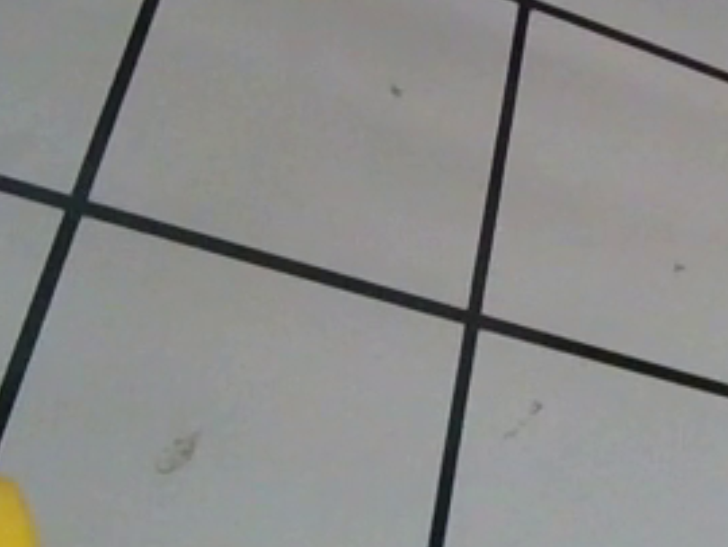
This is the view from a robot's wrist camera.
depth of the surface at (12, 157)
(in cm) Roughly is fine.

25 centimetres.

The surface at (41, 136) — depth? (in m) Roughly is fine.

0.26 metres.

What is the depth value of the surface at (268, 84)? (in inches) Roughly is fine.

11 inches.

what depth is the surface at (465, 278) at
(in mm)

276 millimetres.

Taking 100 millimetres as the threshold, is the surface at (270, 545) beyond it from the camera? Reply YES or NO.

YES.

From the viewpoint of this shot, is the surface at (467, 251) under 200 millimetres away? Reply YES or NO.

NO.

